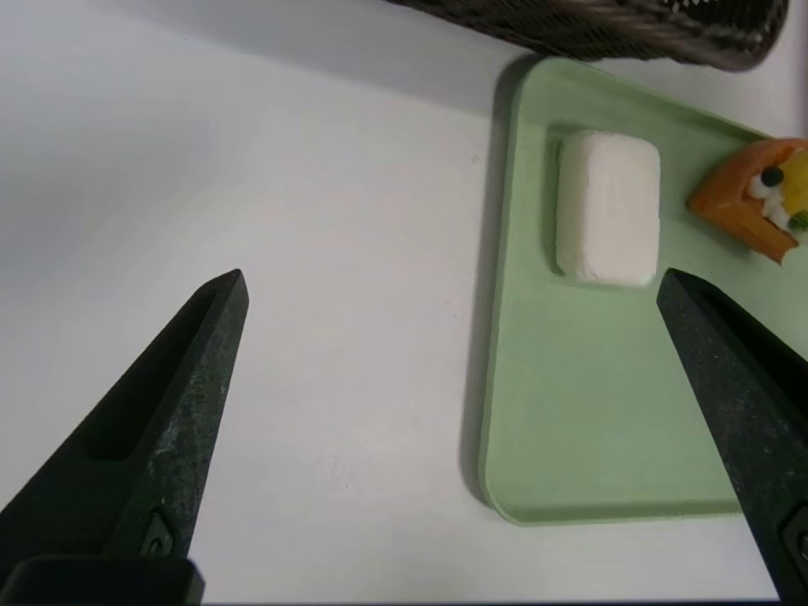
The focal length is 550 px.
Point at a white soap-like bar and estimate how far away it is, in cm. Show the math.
Position in the image: (609, 207)
Endpoints: (604, 285), (612, 132)
Apparent size = sqrt((612 - 604)^2 + (285 - 132)^2) = 153 px
Physical size: about 8.6 cm
Distance = focal length * physical size / apparent size = 550 * 8.6 / 153 = 30.9 cm
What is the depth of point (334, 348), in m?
0.275
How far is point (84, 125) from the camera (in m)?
0.236
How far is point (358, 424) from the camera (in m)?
0.279
